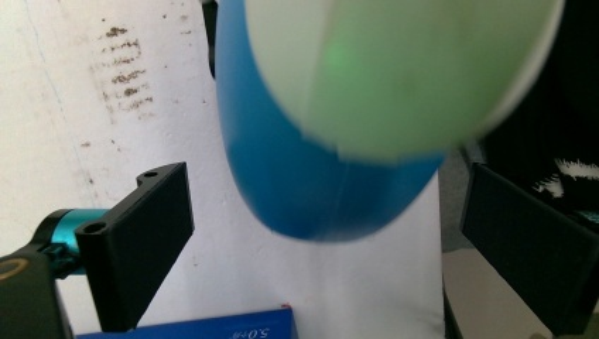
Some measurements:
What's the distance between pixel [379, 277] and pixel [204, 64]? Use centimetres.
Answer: 23.8 cm
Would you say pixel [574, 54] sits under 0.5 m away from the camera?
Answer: yes
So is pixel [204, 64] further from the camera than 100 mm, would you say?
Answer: yes
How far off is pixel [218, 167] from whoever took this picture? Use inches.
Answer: 10.1 in
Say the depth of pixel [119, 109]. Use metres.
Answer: 0.247 m
